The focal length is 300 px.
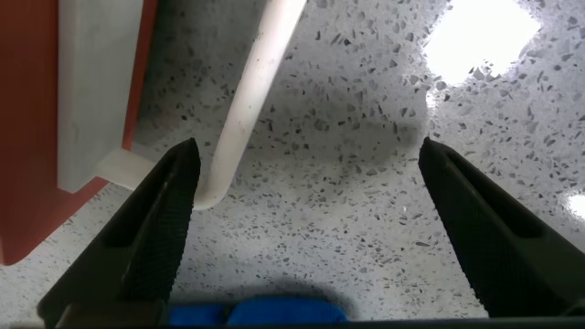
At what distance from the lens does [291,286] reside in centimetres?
19.7

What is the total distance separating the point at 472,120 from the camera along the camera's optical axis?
0.421 ft

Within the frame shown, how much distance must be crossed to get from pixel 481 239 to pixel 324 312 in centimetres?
12.3

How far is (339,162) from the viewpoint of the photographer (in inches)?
5.77

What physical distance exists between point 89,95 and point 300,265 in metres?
0.145

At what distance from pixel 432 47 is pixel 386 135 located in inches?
1.60

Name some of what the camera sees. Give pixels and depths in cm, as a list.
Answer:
- handle (251, 91): 9.7 cm
- drawer (37, 137): 8.9 cm

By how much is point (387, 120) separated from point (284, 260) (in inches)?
4.21

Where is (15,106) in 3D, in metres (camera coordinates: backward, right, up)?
(-0.078, -0.072, 0.015)

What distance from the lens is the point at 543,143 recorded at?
12.9cm

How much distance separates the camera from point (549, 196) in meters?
0.142

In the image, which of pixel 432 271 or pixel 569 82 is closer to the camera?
pixel 569 82

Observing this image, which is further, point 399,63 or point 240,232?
point 240,232

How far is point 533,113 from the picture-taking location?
0.406 feet

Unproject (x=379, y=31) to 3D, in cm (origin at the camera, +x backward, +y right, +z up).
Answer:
(-11.6, 3.7, 5.2)

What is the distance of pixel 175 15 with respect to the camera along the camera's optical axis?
0.404 ft

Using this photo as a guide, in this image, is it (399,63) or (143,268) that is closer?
(143,268)

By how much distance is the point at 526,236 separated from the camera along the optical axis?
7.6 centimetres
